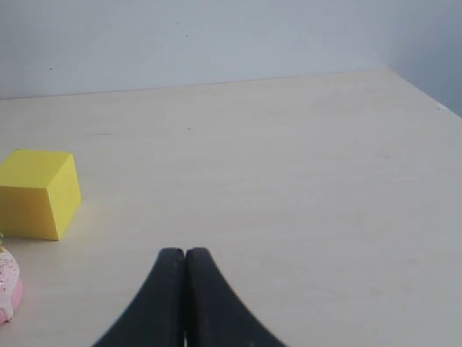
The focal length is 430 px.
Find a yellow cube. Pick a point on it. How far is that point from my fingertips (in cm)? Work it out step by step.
Where the fingertips would meet: pixel (186, 281), depth ≈ 12.0 cm
Yellow cube: pixel (33, 192), depth ≈ 36.1 cm
Forward = object depth - fingertip depth = 36.1 - 12.0 = 24.1 cm
Right of the fingertips ≈ -12.4 cm
Down from the fingertips ≈ -0.7 cm
Total distance = √(forward² + right² + down²) = √(24.1² + (-12.4)² + (-0.7)²) = 27.1 cm
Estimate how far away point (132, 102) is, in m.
0.644
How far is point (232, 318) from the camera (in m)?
0.081
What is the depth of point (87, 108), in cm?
63.1
